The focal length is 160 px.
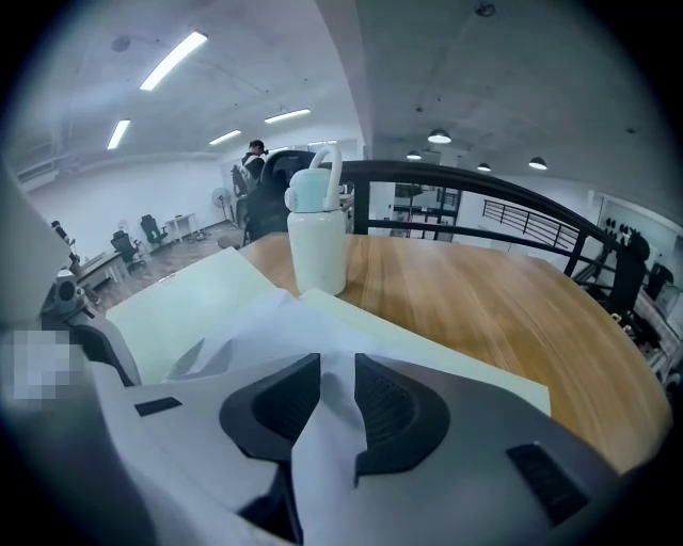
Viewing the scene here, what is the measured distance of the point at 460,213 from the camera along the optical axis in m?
4.600

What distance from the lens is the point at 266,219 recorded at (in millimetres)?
699

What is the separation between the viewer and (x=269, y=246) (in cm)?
48.1

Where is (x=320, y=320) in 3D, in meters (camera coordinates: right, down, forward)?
(-0.016, 0.041, 0.136)

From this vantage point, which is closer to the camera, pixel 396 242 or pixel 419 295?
pixel 419 295

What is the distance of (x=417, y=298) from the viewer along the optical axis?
246mm

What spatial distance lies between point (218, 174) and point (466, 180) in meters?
6.643

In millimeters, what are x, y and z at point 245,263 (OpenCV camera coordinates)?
(-194, -20, 310)

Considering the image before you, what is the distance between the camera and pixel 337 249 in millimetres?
219

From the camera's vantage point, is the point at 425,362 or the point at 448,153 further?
the point at 448,153

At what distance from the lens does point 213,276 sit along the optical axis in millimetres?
270

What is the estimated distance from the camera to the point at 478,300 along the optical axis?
231 mm

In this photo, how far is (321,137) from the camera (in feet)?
11.630

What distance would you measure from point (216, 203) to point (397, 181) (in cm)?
637.8

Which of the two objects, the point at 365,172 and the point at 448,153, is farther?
the point at 448,153

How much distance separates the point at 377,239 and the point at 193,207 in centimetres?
631.5

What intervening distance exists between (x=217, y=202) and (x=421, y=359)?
21.958 feet

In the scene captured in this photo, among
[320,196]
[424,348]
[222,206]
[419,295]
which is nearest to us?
[424,348]

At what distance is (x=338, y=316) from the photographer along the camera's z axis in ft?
0.482

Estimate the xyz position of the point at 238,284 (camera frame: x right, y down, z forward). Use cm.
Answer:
(-18.2, 1.9, 26.5)

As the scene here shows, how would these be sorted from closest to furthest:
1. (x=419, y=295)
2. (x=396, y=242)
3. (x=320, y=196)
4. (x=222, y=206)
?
(x=320, y=196)
(x=419, y=295)
(x=396, y=242)
(x=222, y=206)

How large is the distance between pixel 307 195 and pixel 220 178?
6582 mm

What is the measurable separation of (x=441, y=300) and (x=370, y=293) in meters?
0.119
